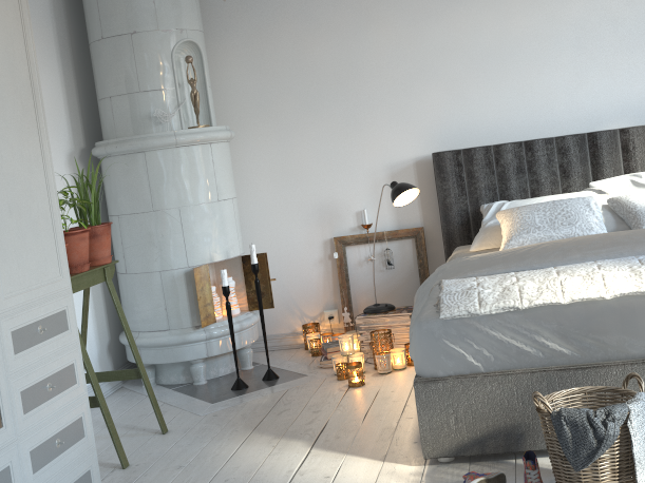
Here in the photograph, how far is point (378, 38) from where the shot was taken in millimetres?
5299

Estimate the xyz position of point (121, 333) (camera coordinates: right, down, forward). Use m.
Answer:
(-1.10, 0.50, 5.21)

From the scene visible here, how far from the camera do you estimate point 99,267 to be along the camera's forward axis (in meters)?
4.05

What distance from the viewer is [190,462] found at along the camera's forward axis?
3730 mm

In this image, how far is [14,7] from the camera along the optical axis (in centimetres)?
315

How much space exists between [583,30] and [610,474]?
305 cm

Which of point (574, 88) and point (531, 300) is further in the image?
point (574, 88)

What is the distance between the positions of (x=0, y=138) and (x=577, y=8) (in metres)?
3.32

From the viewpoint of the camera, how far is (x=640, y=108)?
5056 millimetres

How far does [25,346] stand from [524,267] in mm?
1971

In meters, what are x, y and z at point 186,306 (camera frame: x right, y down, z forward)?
(-0.71, 0.34, 4.93)

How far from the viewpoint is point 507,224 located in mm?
4524

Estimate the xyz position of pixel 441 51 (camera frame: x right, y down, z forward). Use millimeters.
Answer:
(675, -1078, 5235)

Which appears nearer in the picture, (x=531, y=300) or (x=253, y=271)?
(x=531, y=300)

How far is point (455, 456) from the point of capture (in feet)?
10.7

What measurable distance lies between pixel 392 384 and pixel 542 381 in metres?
1.39

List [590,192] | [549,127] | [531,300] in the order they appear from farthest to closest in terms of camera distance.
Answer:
[549,127] > [590,192] > [531,300]

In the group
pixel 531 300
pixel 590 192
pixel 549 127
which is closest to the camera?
pixel 531 300

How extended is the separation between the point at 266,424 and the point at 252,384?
752 millimetres

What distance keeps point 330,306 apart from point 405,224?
67cm

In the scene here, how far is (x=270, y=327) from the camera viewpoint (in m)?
5.64

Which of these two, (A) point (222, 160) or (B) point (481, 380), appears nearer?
(B) point (481, 380)

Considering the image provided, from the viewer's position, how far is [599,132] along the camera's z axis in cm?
496
